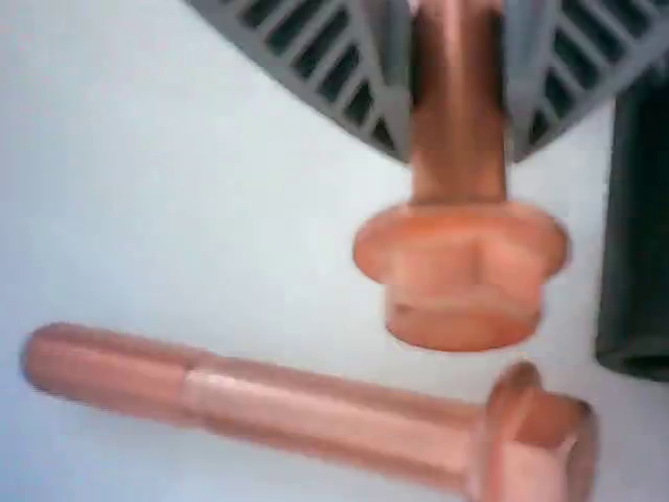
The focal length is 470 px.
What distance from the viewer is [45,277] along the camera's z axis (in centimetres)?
12.8

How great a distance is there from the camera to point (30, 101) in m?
0.11

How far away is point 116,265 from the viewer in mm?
128

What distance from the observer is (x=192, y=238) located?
12.8 cm

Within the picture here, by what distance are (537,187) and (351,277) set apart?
0.06 metres

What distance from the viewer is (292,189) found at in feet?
0.41

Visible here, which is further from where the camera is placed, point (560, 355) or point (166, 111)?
point (560, 355)

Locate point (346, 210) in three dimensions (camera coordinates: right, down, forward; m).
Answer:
(0.006, -0.009, 0.130)

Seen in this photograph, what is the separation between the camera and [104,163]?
119 millimetres

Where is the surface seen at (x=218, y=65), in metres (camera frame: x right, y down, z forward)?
(-0.025, -0.043, 0.113)

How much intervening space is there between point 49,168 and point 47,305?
3.9 centimetres

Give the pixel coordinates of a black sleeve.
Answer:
[632,231]

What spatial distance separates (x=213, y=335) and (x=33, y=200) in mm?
59

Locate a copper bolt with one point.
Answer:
(459, 275)

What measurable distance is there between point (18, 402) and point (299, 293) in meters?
0.09

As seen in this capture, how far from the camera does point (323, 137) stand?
0.12 metres

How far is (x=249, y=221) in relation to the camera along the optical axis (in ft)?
0.42
